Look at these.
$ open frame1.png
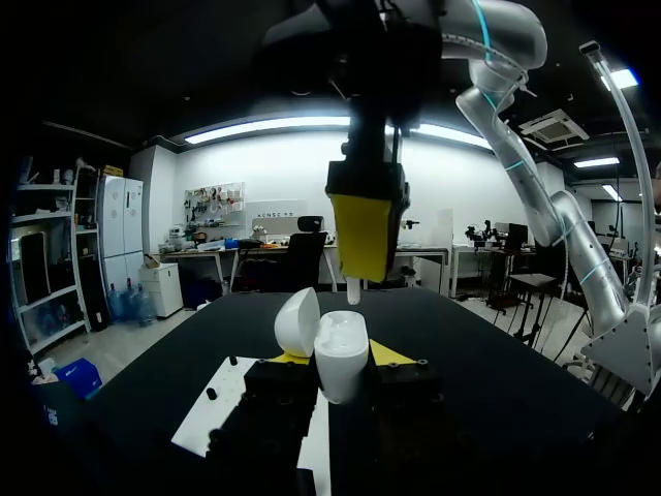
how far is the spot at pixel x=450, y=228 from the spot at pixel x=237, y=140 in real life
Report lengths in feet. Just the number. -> 11.4
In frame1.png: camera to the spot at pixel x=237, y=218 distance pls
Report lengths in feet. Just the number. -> 9.6
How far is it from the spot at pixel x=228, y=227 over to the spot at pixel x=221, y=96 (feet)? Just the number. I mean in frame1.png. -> 6.7
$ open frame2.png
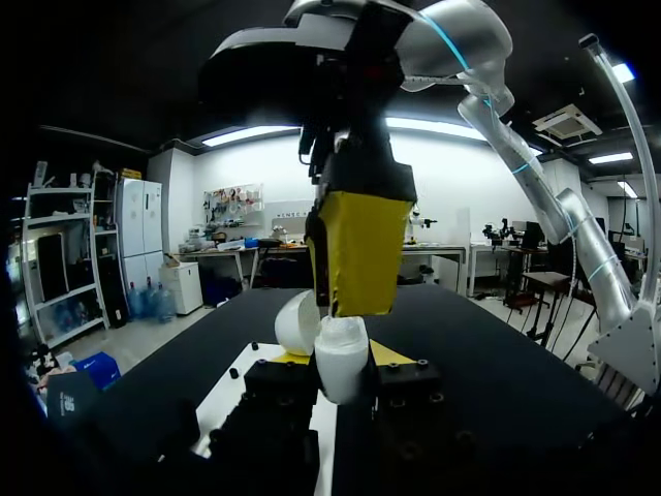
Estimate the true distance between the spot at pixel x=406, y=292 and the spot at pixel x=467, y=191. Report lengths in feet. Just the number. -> 10.3
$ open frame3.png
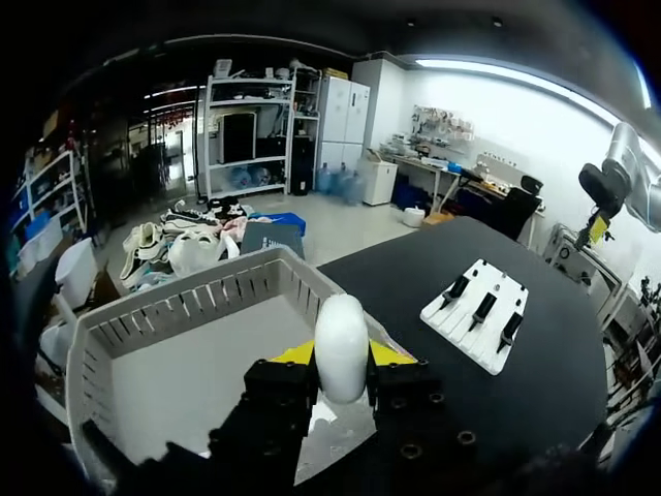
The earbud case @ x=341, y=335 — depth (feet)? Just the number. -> 0.3
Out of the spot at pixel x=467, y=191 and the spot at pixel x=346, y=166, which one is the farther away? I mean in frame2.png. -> spot at pixel x=467, y=191
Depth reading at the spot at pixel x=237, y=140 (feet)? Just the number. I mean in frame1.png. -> 9.3
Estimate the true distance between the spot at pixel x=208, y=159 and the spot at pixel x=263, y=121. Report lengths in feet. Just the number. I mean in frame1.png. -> 4.2
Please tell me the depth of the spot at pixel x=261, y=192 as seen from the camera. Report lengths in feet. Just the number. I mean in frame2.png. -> 10.0
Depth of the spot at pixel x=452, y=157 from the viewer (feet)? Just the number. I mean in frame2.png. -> 9.6
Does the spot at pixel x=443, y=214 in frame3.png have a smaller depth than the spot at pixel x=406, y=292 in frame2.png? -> nope
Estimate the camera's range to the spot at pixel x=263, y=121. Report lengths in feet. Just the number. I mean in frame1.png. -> 7.6
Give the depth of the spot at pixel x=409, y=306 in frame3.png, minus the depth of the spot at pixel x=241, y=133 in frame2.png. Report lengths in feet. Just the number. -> -7.2
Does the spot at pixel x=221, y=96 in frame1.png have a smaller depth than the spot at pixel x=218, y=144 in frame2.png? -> yep
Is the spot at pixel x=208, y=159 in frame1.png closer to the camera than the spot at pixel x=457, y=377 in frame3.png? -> nope
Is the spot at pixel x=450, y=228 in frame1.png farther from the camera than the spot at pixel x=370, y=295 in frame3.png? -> yep
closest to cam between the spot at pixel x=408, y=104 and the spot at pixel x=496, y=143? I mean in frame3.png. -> spot at pixel x=496, y=143
